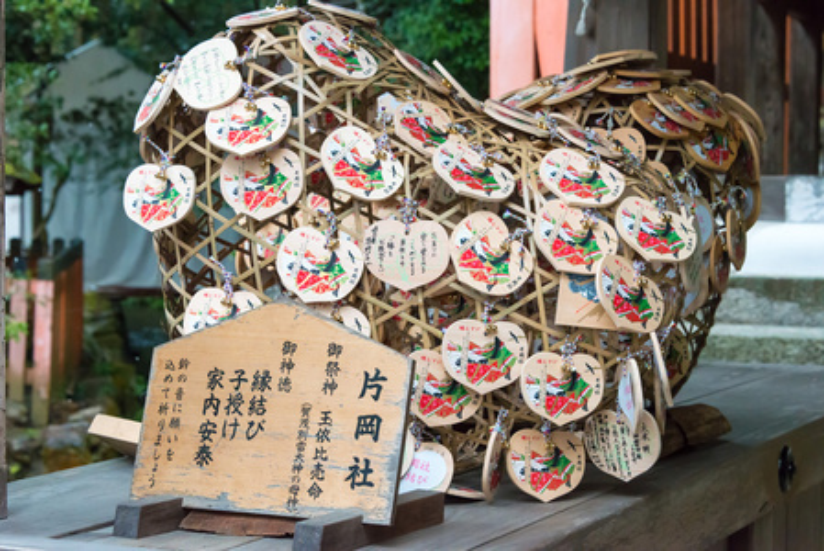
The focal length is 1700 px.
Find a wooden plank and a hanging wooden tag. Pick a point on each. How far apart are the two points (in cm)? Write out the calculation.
Wooden plank: at (287, 421), depth ≈ 168.6 cm
Hanging wooden tag: at (318, 265), depth ≈ 177.6 cm
Difference in the image plane ≈ 15.7 cm
Depth difference = 177.6 − 168.6 = 9.0 cm
Straight-line distance = √(difference in the image plane² + depth difference²) = √(15.7² + 9.0²) = 18.1 cm
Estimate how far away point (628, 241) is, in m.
1.80
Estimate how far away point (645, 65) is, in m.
2.07
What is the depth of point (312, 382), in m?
1.69
